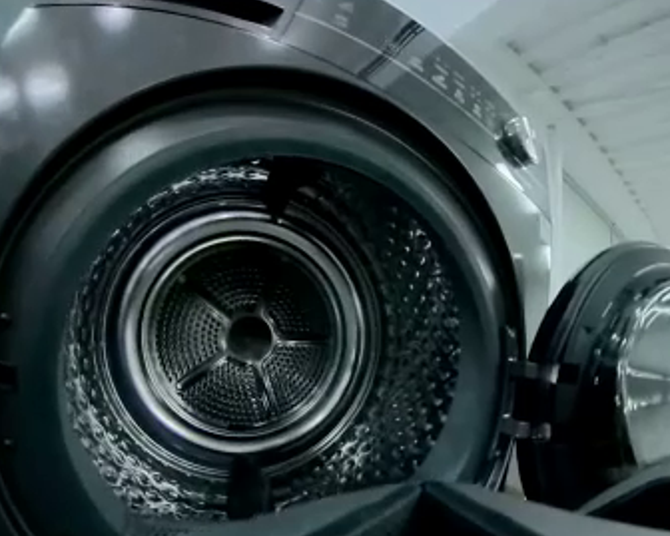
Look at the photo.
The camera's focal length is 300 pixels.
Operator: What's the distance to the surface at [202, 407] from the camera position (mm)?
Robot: 581 millimetres
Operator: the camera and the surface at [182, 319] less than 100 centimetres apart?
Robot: Yes
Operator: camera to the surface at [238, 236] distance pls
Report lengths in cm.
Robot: 65.7 centimetres
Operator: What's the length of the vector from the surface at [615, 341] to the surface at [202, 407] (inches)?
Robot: 28.1 inches
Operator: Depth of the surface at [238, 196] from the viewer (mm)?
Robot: 625 millimetres
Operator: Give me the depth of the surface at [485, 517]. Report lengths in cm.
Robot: 5.6 centimetres
